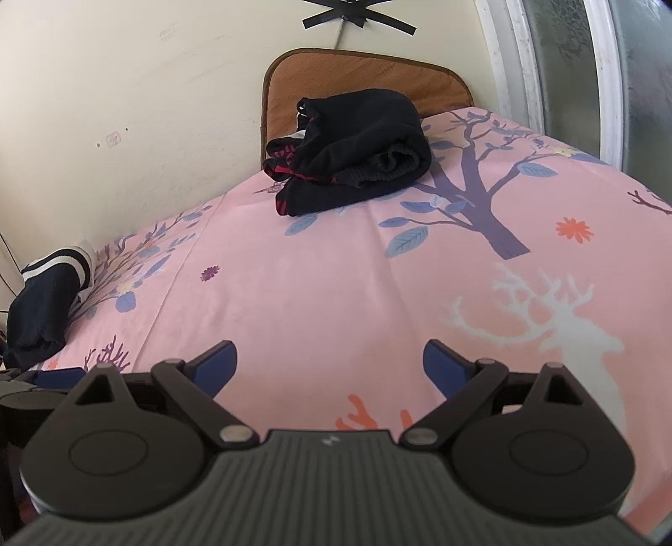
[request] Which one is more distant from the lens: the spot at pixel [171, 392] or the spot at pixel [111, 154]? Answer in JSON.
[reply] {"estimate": "spot at pixel [111, 154]"}
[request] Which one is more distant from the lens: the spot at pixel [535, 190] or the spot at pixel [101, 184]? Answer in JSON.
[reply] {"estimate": "spot at pixel [101, 184]"}
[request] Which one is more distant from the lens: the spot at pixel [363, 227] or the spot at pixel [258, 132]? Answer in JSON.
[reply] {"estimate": "spot at pixel [258, 132]"}
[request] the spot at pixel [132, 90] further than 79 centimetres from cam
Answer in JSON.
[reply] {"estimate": false}
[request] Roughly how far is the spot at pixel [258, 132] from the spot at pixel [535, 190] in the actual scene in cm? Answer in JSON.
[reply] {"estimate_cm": 40.1}
